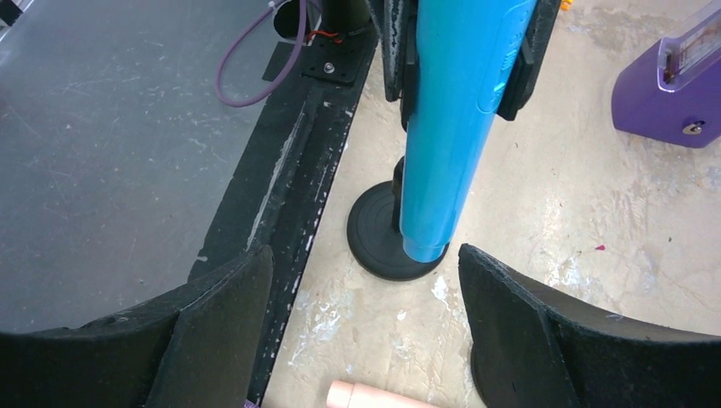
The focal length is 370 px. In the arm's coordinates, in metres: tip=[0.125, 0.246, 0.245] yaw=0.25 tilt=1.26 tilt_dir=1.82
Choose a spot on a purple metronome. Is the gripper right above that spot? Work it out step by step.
Purple metronome: at (667, 89)
Spot straight below the gripper: (369, 339)
Gap right in the picture: about 0.313 m
Gap up in the picture: about 0.234 m
Picture right, in the arm's axes = (cos(yaw), sin(yaw)) = (cos(0.25), sin(0.25)) = (0.969, 0.247)
Picture up, in the arm's axes = (-sin(yaw), cos(yaw)) = (-0.247, 0.969)
Move = gap right * picture right + gap up * picture up = 0.313 * (0.969, 0.247) + 0.234 * (-0.247, 0.969) = (0.245, 0.304) m
Goal = tip + move = (0.125, 0.246) + (0.245, 0.304) = (0.370, 0.550) m
Length of the move = sqrt(0.245^2 + 0.304^2) = 0.390 m
Lined up (within 0.02 m)? 0.390 >= 0.02, so no
